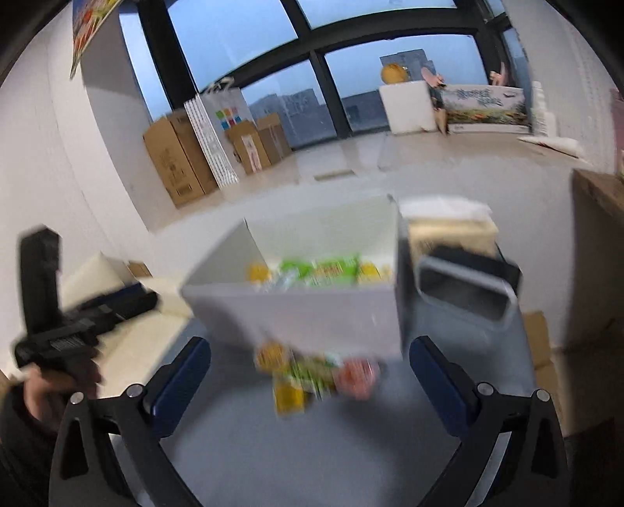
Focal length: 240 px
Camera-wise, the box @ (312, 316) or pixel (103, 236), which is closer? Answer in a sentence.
Pretty sure it's the box @ (312, 316).
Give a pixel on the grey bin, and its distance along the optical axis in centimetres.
(464, 296), 23.7 cm
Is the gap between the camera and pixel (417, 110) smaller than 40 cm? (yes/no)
No.
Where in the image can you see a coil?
I can't tell, because I don't see any coil.
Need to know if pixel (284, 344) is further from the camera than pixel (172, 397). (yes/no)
Yes.
